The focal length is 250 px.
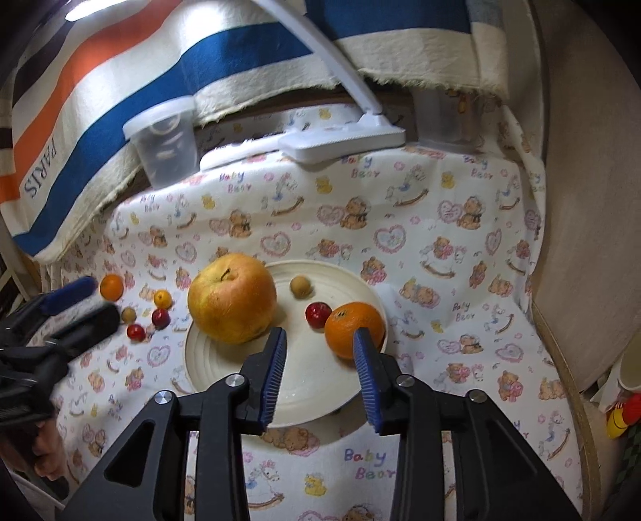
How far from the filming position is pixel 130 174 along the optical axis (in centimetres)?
24.8

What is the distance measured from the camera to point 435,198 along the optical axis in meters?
0.229

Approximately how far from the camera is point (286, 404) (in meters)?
0.172

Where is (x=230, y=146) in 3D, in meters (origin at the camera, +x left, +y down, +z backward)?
(0.113, -0.157, -0.267)

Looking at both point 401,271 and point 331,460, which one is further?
point 401,271

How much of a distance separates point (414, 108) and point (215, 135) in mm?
280

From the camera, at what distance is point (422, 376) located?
0.624ft

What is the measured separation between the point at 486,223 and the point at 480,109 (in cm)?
12.8

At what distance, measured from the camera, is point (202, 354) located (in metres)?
0.211

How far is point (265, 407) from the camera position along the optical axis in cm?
6.7

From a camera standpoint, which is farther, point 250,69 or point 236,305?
point 250,69

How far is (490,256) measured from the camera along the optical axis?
234 mm

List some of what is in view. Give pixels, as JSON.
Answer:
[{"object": "orange", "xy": [353, 328]}]

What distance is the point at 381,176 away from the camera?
222 mm

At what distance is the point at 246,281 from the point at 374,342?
11.1 cm

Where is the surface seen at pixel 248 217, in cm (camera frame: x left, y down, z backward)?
(7.9, -5.9, -25.9)

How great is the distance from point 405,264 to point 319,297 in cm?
10.3

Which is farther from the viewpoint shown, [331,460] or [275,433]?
[275,433]
